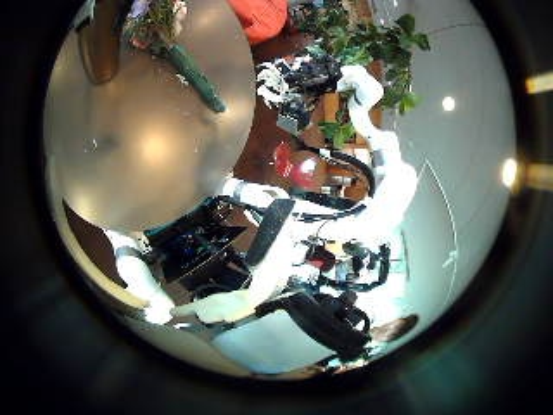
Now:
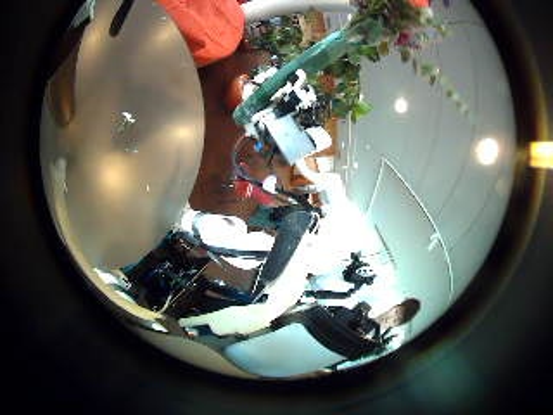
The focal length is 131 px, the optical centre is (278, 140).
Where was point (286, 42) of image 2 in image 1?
[332, 24]
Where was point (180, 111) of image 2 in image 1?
[234, 81]
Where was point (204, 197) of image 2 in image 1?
[243, 172]
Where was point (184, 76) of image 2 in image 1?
[237, 48]
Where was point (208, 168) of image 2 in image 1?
[250, 145]
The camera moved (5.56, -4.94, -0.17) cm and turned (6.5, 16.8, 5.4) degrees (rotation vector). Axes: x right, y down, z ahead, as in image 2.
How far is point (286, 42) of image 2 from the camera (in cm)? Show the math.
Same point in image 1: (332, 24)
Lens distortion: too large to triangulate
Depth ~ 197.3 cm
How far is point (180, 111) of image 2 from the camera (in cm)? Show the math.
Same point in image 1: (234, 81)
Lens distortion: too large to triangulate
Depth ~ 44.7 cm
